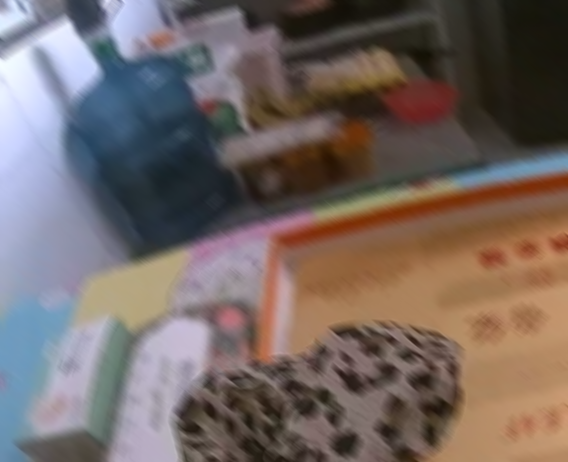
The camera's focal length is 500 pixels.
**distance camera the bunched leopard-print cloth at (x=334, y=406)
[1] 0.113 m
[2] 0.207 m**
1

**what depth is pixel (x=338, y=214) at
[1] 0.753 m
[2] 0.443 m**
2

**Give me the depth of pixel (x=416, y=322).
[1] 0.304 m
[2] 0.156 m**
1

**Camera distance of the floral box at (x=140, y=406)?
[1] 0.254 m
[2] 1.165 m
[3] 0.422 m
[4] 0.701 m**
1

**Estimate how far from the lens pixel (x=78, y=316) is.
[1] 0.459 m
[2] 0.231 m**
1

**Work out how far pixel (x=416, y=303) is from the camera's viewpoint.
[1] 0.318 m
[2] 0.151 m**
1

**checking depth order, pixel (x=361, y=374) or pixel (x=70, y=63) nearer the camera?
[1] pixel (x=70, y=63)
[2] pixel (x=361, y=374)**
2

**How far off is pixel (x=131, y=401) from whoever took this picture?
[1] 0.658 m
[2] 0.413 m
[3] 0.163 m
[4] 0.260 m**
4

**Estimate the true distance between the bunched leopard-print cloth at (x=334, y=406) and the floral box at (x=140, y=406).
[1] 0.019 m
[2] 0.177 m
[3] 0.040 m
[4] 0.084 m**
2

